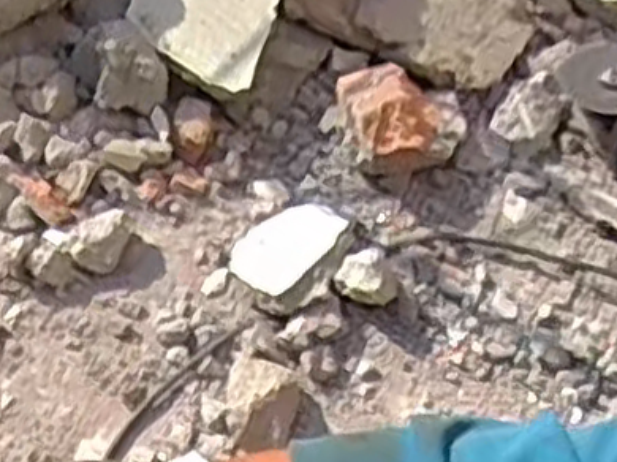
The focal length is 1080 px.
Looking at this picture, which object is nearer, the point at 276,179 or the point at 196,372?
the point at 196,372

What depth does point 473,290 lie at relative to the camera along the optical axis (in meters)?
0.91

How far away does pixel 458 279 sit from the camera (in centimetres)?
91.5

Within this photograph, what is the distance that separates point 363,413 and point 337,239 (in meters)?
0.15

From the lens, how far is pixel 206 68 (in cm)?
94.4

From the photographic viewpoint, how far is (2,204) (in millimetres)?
904

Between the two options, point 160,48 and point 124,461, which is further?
point 160,48

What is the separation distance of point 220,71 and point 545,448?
58.4cm

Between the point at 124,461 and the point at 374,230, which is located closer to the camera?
the point at 124,461

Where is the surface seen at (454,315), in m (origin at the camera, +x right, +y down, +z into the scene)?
(0.118, 0.069, 0.894)

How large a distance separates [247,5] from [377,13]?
0.389 ft

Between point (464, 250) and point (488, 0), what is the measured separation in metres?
0.25

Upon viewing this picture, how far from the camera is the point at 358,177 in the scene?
96.3 cm

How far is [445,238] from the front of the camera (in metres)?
0.93

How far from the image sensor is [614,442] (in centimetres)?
42.4

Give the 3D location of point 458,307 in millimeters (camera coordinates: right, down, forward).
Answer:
(121, 63, 898)

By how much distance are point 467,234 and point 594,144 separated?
146 millimetres

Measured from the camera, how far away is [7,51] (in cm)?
99.3

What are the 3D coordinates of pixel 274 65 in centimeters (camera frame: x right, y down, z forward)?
(-3.2, -15.2, 99.7)

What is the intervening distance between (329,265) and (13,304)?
0.26 meters

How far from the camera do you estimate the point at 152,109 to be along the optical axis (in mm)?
954
